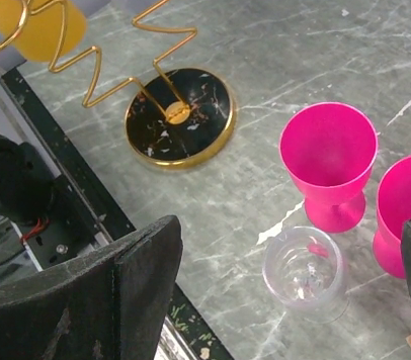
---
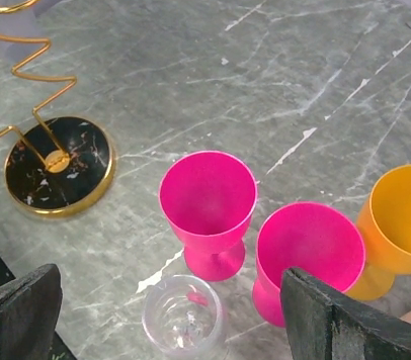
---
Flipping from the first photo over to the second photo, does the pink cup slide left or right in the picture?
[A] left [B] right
A
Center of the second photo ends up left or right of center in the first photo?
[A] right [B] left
A
